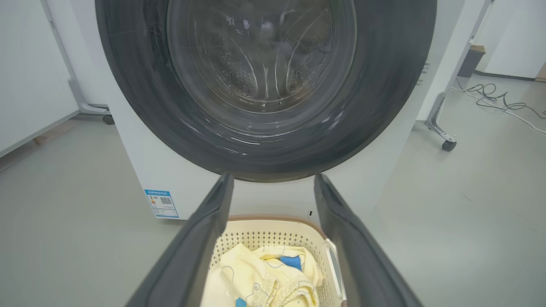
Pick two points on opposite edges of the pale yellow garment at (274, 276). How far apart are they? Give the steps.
Physical size ≈ 19.7 cm
Edges: (225, 274), (322, 278)
Size in the image = √((322 − 225)² + (278 − 274)²) = 97 px
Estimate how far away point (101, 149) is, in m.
0.890
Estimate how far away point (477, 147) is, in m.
1.003
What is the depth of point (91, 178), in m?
0.734
